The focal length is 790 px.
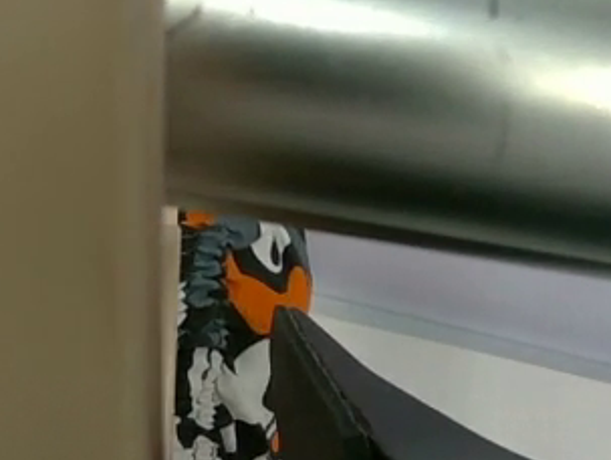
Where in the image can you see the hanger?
(47, 237)

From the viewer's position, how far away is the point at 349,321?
646mm

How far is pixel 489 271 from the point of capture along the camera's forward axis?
605 millimetres

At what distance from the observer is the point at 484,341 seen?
0.66m

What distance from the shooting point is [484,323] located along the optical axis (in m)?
0.66

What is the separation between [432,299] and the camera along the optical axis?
2.108 feet

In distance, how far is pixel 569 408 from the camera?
640mm

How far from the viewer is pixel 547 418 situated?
0.63 metres
